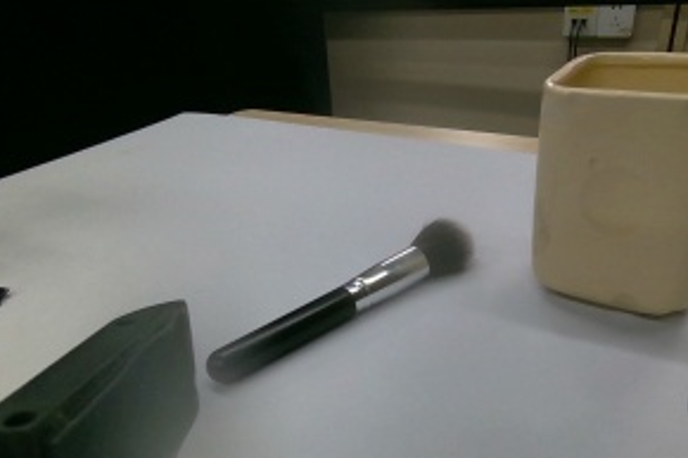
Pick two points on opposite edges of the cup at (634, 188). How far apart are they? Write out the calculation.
True span ≈ 13.1 cm
Endpoints: (618, 308), (654, 54)
Apparent span = sqrt((654 - 618)^2 + (308 - 54)^2) = 257 px
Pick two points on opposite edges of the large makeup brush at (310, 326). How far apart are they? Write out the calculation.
True span ≈ 15.5 cm
Endpoints: (219, 381), (466, 234)
Apparent span = sqrt((466 - 219)^2 + (381 - 234)^2) = 287 px
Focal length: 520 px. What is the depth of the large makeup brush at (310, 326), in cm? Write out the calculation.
Distance from the camera = focal length * true span / apparent span = 520 * 15.5 / 287 = 28.1 cm
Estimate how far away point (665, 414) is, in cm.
20.4
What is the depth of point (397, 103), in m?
1.75
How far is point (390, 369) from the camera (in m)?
0.24
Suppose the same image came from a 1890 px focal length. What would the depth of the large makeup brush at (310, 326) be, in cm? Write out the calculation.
Distance from the camera = focal length * true span / apparent span = 1890 * 15.5 / 287 = 102.1 cm
